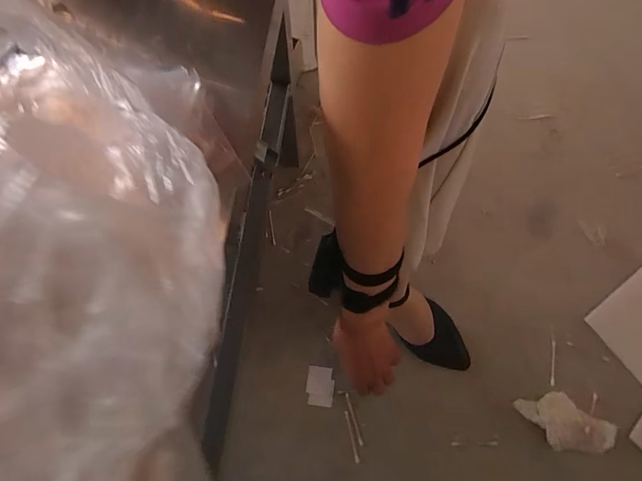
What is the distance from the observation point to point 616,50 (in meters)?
0.897

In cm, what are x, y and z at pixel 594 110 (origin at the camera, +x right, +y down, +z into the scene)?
(59.4, -28.3, 79.5)

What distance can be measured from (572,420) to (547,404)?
4.0 centimetres

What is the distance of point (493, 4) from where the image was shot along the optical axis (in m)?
0.244

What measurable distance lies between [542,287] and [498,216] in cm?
16.5

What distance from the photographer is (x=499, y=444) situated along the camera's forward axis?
1.945 ft

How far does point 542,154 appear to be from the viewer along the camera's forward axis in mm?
791

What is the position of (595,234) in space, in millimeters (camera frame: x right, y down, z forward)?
(522, -13, 702)

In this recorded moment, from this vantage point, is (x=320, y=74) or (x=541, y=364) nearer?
(x=320, y=74)

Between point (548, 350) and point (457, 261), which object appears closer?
point (548, 350)

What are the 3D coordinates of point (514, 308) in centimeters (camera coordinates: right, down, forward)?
(35.8, 12.4, 69.3)

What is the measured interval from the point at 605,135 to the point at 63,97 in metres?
0.944

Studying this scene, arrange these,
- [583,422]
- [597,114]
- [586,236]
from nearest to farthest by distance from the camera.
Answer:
[583,422] < [586,236] < [597,114]

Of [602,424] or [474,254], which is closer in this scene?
[602,424]

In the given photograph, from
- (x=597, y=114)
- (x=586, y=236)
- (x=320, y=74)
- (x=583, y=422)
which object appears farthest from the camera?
(x=597, y=114)

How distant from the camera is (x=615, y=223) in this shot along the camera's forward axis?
0.703 metres

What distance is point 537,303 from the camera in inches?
27.01

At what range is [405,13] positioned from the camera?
7.33 inches

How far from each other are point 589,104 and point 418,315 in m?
0.634

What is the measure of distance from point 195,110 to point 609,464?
0.745 metres

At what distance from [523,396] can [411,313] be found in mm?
225

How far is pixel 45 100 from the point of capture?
0.759 feet

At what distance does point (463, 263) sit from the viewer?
2.463 feet
